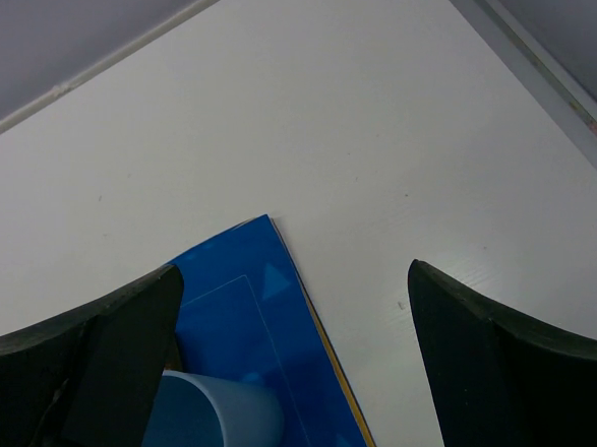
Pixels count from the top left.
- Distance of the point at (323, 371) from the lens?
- The camera is 13.2 in from the point at (323, 371).
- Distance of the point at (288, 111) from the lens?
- The camera is 17.3 in from the point at (288, 111).
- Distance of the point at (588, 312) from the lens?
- The camera is 11.6 in from the point at (588, 312).
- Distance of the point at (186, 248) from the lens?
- The camera is 16.5 in from the point at (186, 248).
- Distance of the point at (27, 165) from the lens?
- The camera is 21.2 in from the point at (27, 165).
